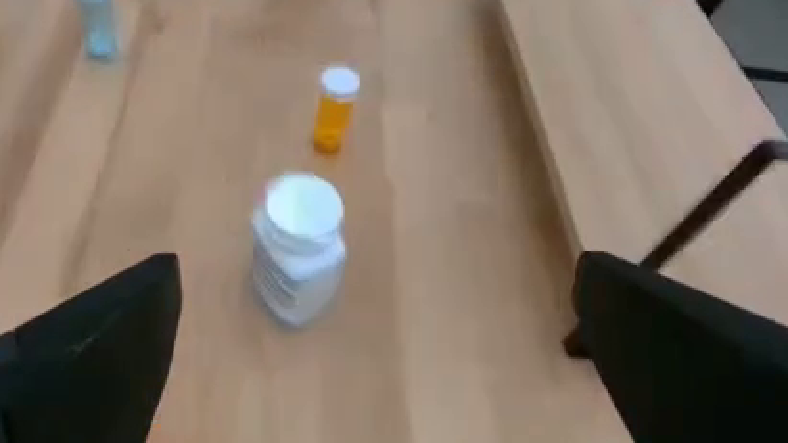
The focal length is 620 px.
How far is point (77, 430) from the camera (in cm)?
7.1
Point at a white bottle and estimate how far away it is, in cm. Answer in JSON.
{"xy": [300, 213], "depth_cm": 30.1}
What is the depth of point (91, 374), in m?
0.074
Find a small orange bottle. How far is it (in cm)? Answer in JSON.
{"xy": [342, 81], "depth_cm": 39.9}
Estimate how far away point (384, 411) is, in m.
0.328
